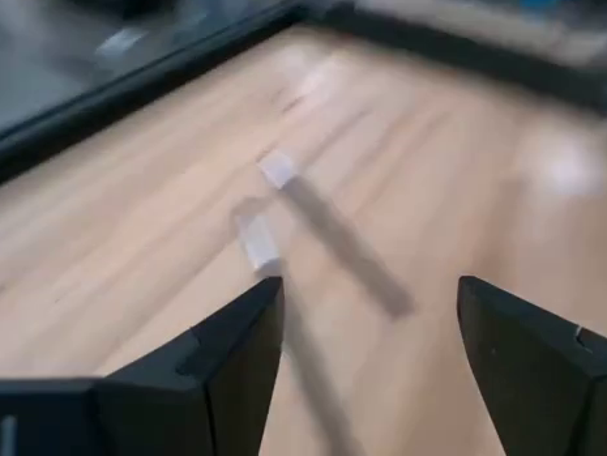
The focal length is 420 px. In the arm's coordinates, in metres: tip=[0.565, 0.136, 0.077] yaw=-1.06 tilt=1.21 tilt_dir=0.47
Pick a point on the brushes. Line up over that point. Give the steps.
Brushes: pixel (263, 242)
Where the gripper would land: (342, 423)
Offset right in the image ≈ -0.041 m
Offset up in the image ≈ 0.087 m
Image right, in the arm's axes = (cos(yaw), sin(yaw)) = (cos(-1.06), sin(-1.06)) = (0.489, -0.872)
Image up, in the arm's axes = (-sin(yaw), cos(yaw)) = (0.872, 0.489)
Move = offset right * image right + offset up * image up = -0.041 * (0.489, -0.872) + 0.087 * (0.872, 0.489) = (0.056, 0.078) m
New position = tip + move = (0.565, 0.136) + (0.056, 0.078) = (0.621, 0.214) m
Length of the move = sqrt(0.056^2 + 0.078^2) = 0.096 m
Lined up before moving (within 0.02 m)? 0.096 >= 0.02, so no
